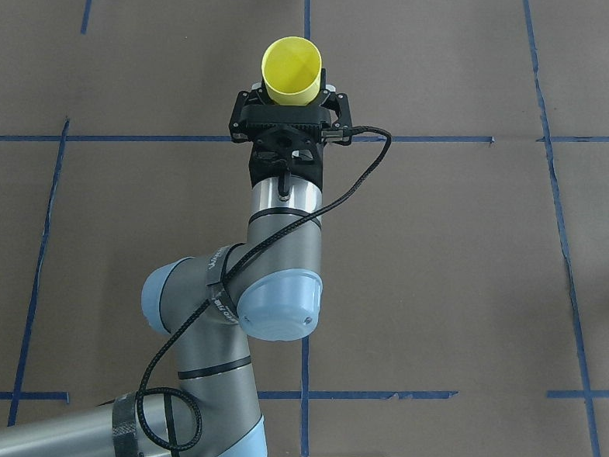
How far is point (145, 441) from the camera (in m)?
0.502
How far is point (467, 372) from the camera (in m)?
0.768
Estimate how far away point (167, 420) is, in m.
0.512
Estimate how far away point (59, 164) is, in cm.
87.4
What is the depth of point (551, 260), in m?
0.827
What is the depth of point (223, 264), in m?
0.540
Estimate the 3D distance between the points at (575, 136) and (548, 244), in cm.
20.0
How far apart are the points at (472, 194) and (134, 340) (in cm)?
55.8
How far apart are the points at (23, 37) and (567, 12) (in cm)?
98.0
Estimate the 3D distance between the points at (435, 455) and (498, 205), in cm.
38.2
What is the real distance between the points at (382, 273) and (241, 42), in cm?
48.0
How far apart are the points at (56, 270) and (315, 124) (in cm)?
52.7
